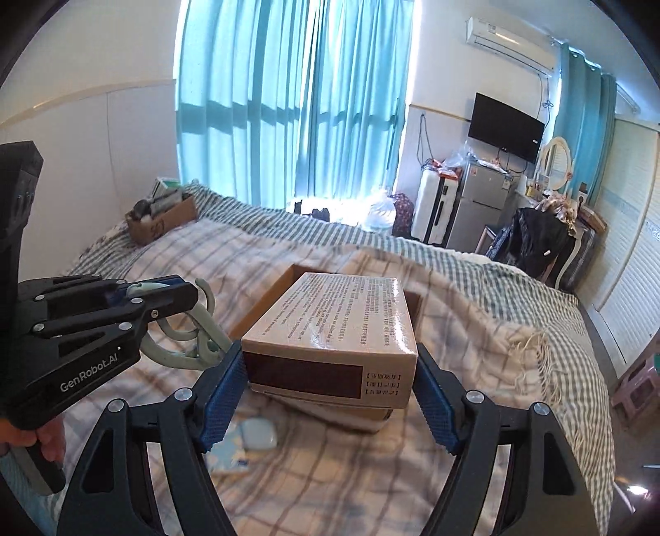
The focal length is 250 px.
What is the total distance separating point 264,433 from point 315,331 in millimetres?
271

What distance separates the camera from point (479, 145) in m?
1.736

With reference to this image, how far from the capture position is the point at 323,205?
8.111 feet

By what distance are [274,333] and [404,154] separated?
237.5 centimetres

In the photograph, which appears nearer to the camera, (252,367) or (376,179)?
(252,367)

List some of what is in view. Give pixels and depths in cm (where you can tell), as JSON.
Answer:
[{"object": "blanket", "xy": [412, 454], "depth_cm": 25.0}, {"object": "carton", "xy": [333, 322], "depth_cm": 11.6}, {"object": "hanger", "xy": [196, 333]}]

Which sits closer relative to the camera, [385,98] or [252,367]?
[252,367]

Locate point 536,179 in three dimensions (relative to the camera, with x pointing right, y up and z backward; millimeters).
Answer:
(1859, 882, -1599)

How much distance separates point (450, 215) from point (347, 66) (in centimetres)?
165.5

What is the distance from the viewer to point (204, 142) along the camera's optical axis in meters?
1.045

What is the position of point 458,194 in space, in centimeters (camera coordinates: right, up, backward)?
(102.6, 66.2, -178.2)

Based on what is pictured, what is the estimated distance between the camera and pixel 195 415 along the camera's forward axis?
0.214ft

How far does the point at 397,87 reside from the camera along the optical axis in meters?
1.785

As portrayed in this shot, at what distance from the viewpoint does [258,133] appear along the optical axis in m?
1.470

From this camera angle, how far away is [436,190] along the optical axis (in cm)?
177.4

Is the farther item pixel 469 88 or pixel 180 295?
pixel 469 88

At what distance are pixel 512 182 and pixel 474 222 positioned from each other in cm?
61.5

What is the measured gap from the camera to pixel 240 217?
711mm
